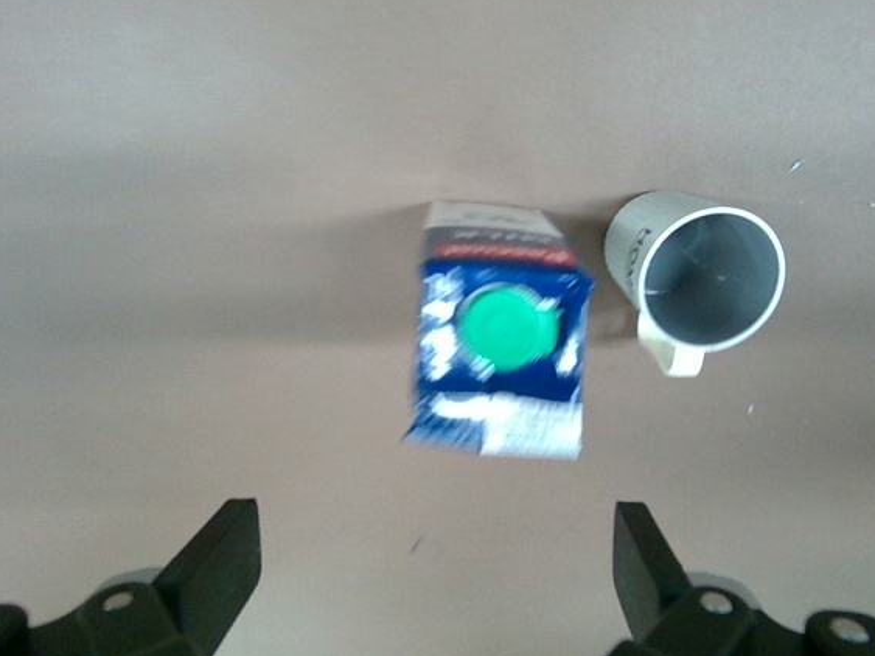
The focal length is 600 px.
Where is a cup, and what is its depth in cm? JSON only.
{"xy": [698, 265], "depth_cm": 41.0}
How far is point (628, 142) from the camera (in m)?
0.399
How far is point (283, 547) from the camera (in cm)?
49.2
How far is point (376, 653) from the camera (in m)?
0.530
